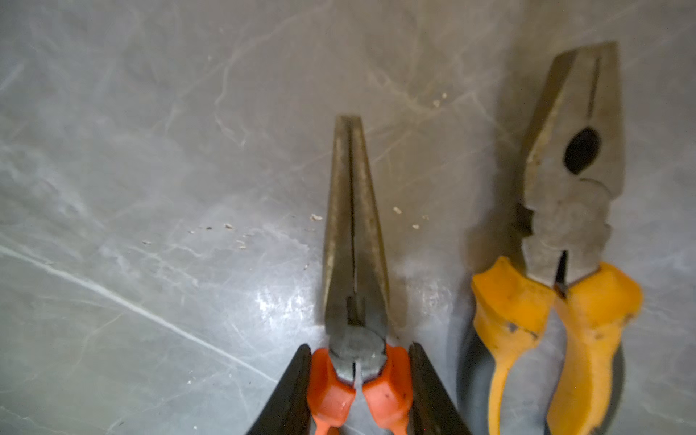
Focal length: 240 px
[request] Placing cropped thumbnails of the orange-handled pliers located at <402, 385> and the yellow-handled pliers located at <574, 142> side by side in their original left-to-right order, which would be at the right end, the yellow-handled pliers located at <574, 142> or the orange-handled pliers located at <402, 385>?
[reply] the yellow-handled pliers
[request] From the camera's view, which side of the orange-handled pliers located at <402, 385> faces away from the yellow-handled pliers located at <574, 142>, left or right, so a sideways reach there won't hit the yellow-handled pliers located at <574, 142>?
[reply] left
